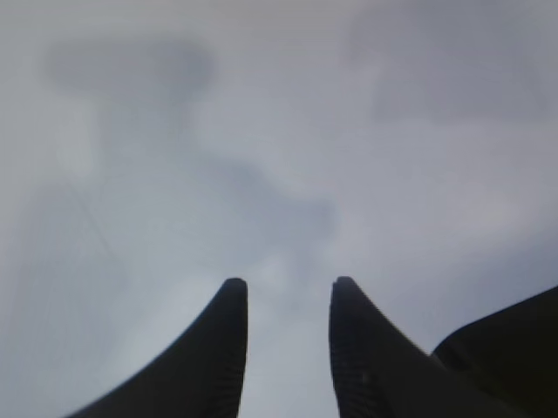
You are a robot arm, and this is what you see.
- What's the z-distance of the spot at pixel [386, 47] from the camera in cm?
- Close to 22.3 centimetres.
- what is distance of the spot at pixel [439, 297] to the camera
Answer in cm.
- That's 23.1 centimetres.
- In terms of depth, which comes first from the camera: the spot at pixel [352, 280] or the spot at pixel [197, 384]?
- The spot at pixel [197, 384], it seems.
